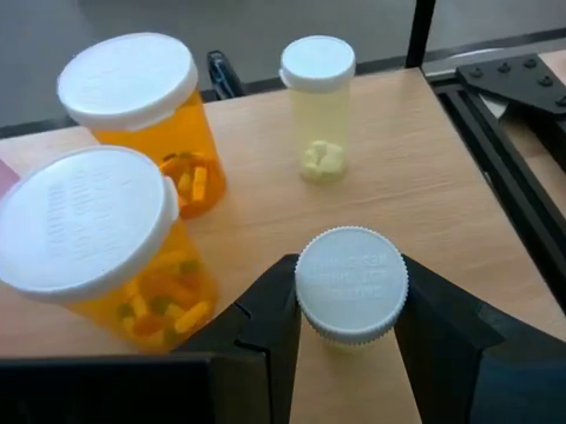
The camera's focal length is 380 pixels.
| range to the black frame rail @ (512, 167) | 21 centimeters. |
| camera depth of the white-capped bottle @ (353, 283) | 8 centimeters. |
| point-to-point distance the black frame rail @ (512, 167)–the white-capped bottle @ (353, 283) | 18 centimeters. |
